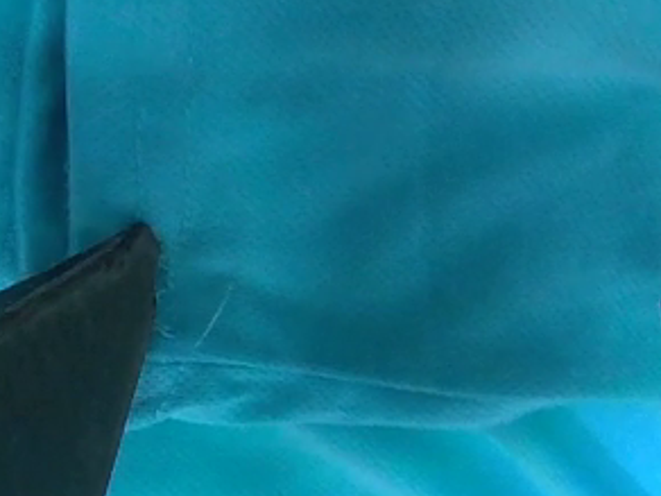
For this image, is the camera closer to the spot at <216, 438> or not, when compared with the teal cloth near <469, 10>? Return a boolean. False
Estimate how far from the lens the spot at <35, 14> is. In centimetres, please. Depth: 14 centimetres.
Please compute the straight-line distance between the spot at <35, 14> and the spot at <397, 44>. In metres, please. Just about 0.06 metres.
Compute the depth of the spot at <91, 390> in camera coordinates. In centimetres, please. Roughly 13 centimetres from the viewpoint.
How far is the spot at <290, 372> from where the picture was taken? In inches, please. 7 inches.
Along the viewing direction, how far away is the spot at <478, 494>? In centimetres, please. 21 centimetres from the camera.
